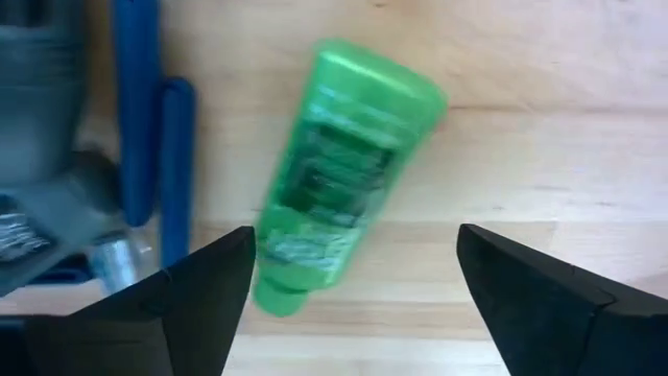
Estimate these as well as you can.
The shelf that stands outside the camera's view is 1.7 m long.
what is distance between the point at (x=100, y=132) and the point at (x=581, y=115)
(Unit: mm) 162 mm
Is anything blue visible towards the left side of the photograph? Yes, there is.
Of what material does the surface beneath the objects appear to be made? The surface appears to be made of light-coloured wood.
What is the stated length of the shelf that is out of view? The shelf is stated to be 1.7 m long.
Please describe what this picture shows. The picture shows a green bottle lying on a pale wooden surface, with two dark gripper jaws at the lower edge and blue and grey objects on the left.
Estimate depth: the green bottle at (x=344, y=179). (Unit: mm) 103 mm
